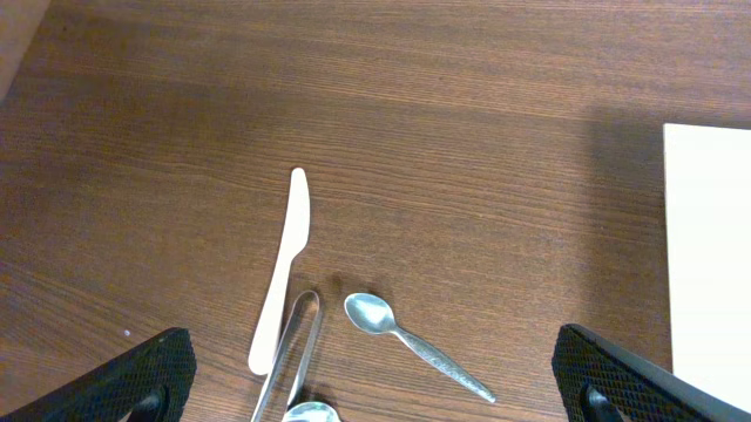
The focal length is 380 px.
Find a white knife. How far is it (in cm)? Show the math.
Pixel: (293, 244)
Edges: (259, 375), (306, 180)
Apparent span = √((306 - 259)² + (375 - 180)²) = 201 px
Actual span ≈ 17.0 cm
Depth = focal length · actual span / apparent span = 380 · 17.0 / 201 = 32.1 cm
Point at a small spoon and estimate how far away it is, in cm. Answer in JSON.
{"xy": [369, 311], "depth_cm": 30.7}
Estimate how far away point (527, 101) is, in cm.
34.9
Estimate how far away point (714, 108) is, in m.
0.325
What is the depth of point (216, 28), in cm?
42.1
